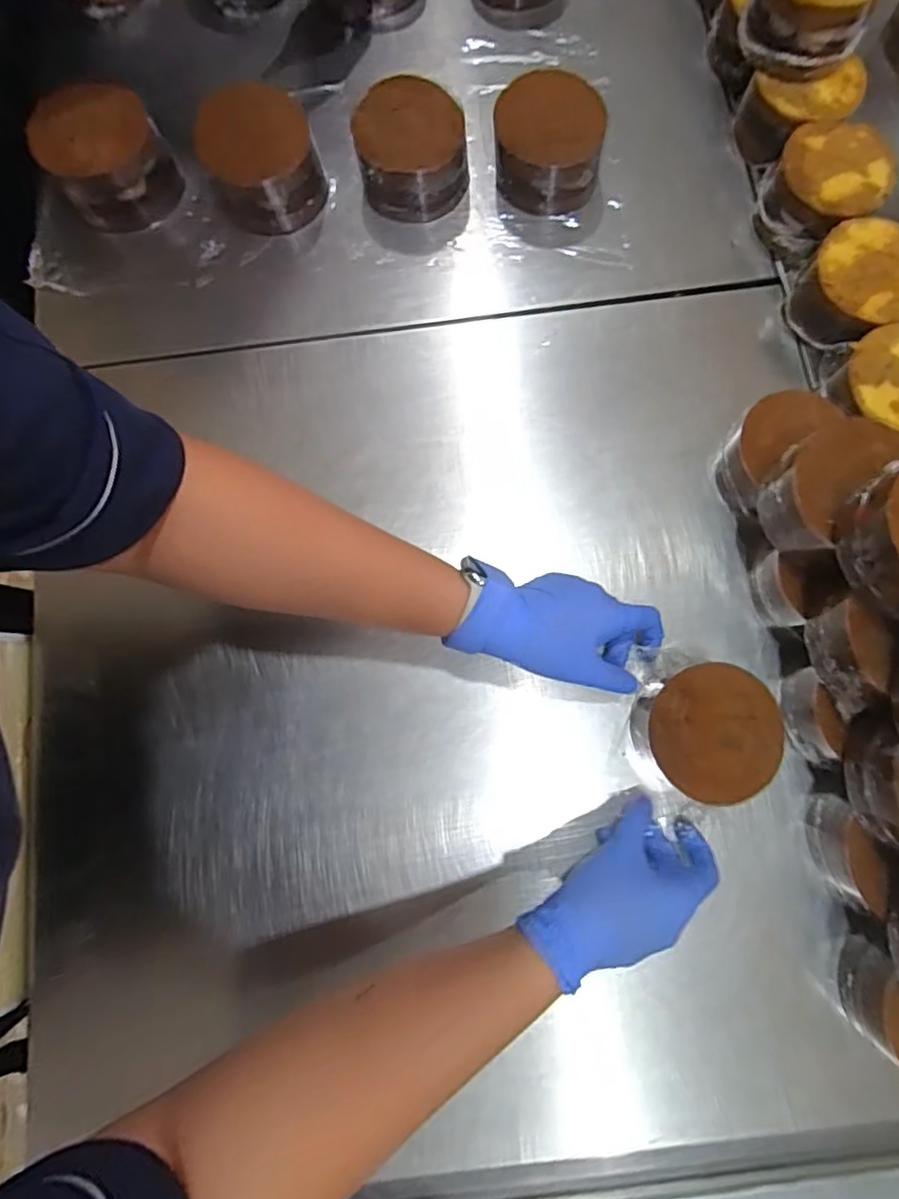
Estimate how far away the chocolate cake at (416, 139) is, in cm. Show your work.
Edge pixels: (409, 74), (409, 223)
Physical size ~ 13.7 cm
Size in pixels = 223 - 74 = 149 px
Focal length ~ 620 px
Distance from the camera = focal length * physical size / size in pixels = 620 * 13.7 / 149 = 57.0 cm
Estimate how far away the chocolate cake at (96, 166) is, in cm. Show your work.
Edge pixels: (64, 86), (147, 230)
Physical size ~ 14.9 cm
Size in pixels = sqrt((147 - 64)**2 + (230 - 86)**2) = 166 px
Distance from the camera = focal length * physical size / size in pixels = 620 * 14.9 / 166 = 55.7 cm
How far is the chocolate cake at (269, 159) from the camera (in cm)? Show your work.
Edge pixels: (260, 82), (260, 235)
Physical size ~ 13.7 cm
Size in pixels = 235 - 82 = 153 px
Distance from the camera = focal length * physical size / size in pixels = 620 * 13.7 / 153 = 55.5 cm
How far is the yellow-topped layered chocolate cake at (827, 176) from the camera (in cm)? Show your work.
Edge pixels: (763, 183), (895, 183)
Physical size ~ 11.9 cm
Size in pixels = 895 - 763 = 132 px
Distance from the camera = focal length * physical size / size in pixels = 620 * 11.9 / 132 = 55.9 cm
